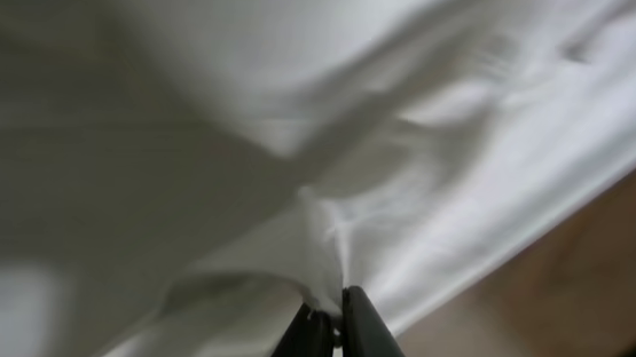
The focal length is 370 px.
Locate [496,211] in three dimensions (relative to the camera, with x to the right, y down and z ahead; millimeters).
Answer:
(79, 14, 159)

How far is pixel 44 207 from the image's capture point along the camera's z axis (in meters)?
0.099

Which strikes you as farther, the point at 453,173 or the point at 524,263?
the point at 524,263

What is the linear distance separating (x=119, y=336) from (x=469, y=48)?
0.146m

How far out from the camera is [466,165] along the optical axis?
14.0 centimetres

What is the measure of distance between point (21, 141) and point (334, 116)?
0.259 feet

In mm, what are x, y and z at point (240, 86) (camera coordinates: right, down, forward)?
(-21, -25, 101)

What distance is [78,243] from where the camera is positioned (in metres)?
0.105

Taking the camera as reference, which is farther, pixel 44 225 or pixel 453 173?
pixel 453 173

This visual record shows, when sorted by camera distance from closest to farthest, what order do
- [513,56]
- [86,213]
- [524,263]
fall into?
1. [86,213]
2. [513,56]
3. [524,263]

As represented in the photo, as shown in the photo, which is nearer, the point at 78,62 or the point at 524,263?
the point at 78,62

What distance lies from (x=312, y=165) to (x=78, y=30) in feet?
0.223

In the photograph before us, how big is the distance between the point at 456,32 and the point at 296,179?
6.9 centimetres

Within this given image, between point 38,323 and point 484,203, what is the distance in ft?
0.524

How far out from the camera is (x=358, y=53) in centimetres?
10.5

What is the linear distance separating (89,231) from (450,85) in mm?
117

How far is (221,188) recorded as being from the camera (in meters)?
0.112

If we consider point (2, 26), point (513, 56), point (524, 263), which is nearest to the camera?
point (2, 26)

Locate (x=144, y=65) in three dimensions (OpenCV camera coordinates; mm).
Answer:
(-42, -28, 92)

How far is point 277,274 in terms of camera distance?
0.427ft

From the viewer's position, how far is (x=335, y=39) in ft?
0.335

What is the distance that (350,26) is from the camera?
102 millimetres

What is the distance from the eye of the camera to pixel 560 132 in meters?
0.153
